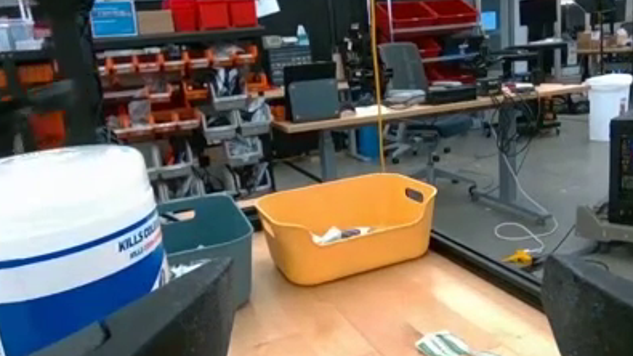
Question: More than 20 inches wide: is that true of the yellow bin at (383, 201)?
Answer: No.

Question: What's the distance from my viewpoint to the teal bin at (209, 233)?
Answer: 26.8 inches.

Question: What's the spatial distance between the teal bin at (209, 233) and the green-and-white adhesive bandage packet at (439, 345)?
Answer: 14.1 inches.

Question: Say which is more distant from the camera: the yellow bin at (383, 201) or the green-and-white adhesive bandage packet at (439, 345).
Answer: The yellow bin.

